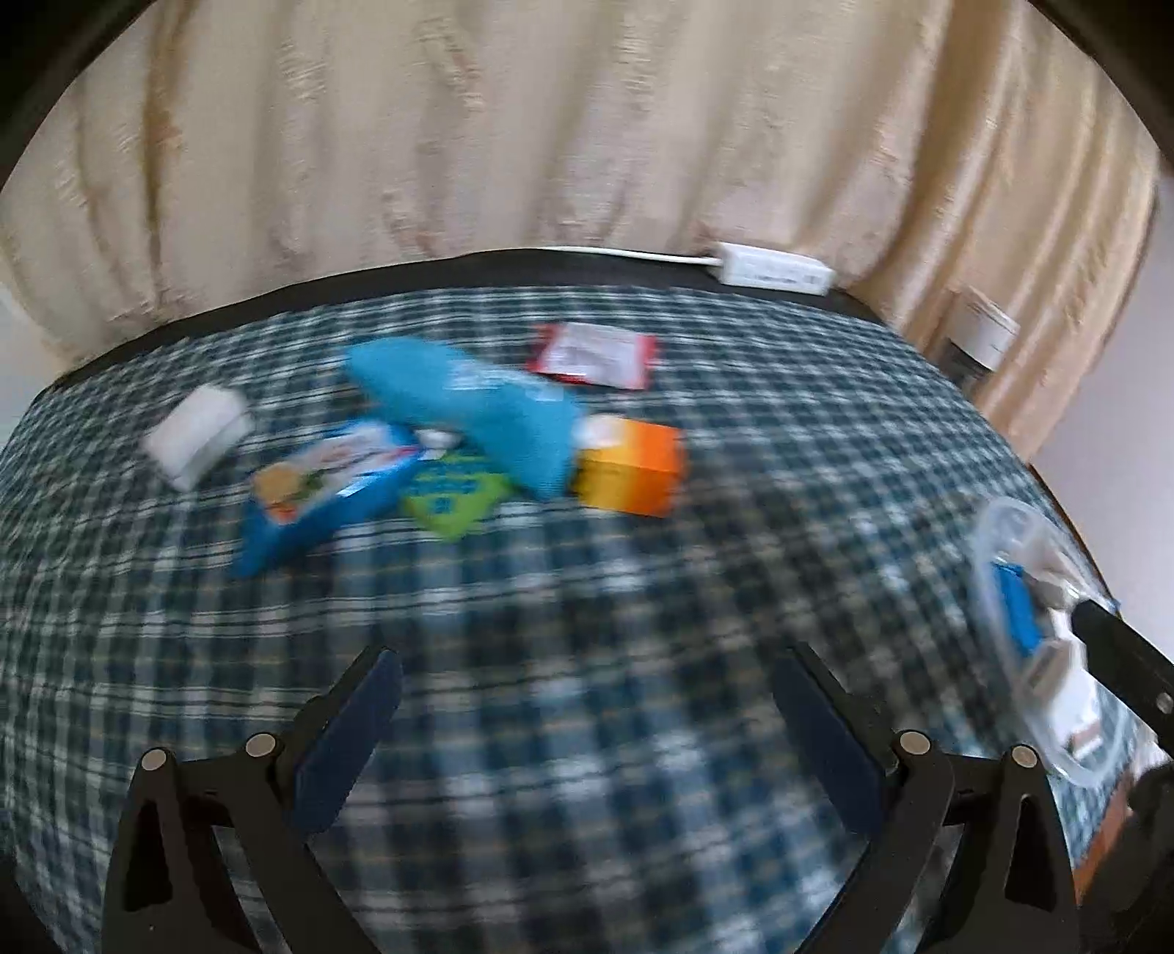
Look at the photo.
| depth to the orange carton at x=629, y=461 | 19 centimeters |
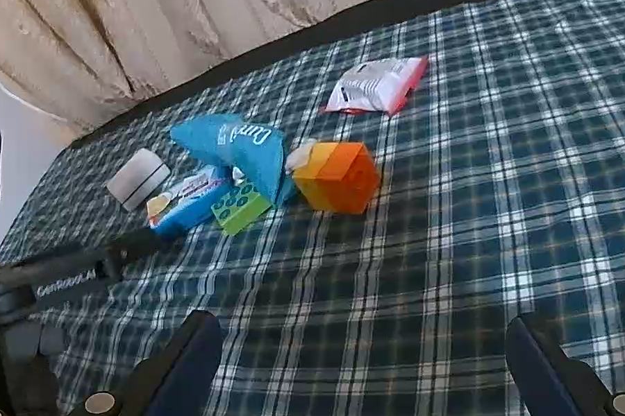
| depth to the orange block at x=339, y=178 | 24 centimeters |
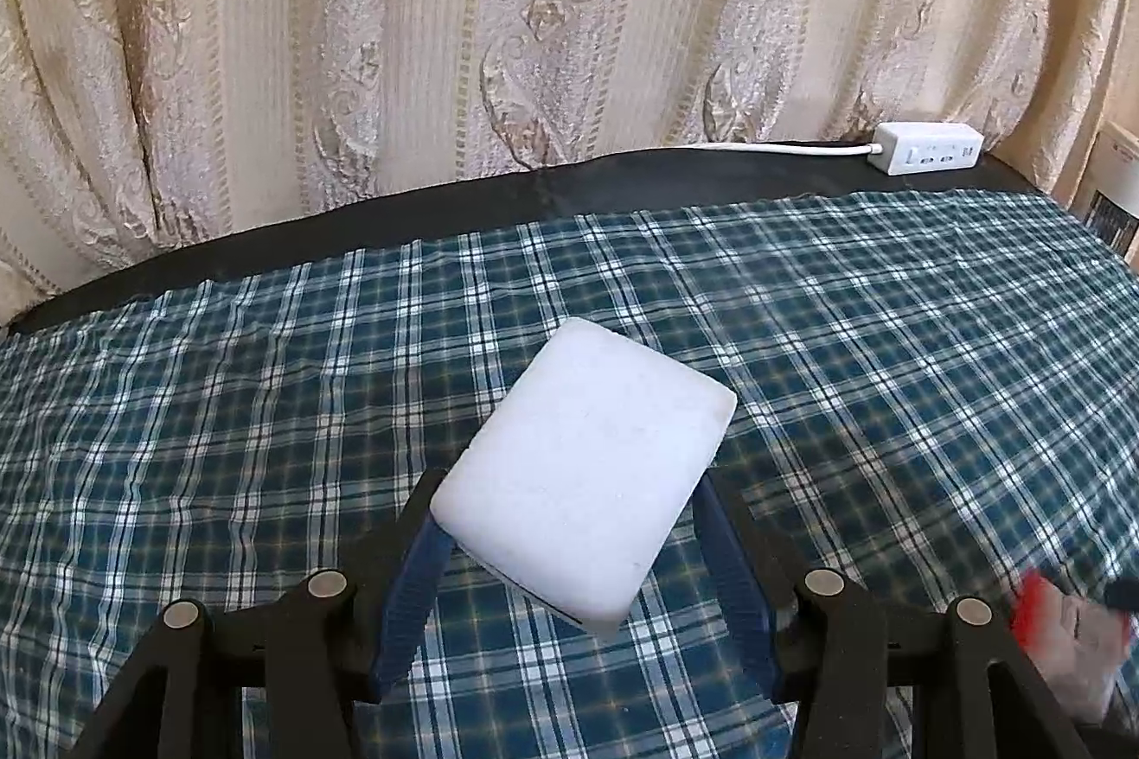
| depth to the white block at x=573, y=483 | 10 centimeters |
